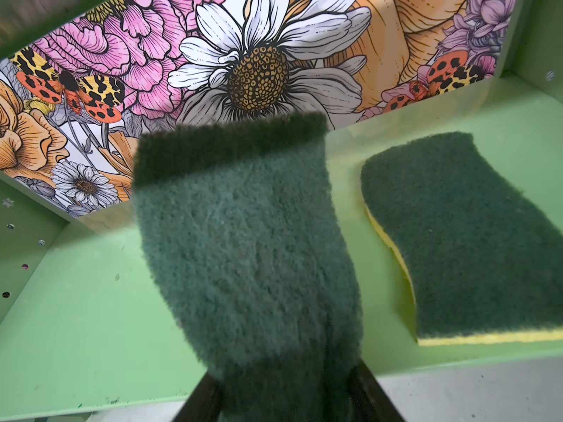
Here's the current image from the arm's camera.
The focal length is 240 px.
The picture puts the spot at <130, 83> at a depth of three hundred eighty-three millimetres.
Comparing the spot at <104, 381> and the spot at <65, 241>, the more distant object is the spot at <65, 241>.
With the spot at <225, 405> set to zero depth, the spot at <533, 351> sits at twenty-six millimetres.
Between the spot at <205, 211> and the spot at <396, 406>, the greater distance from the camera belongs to the spot at <396, 406>.
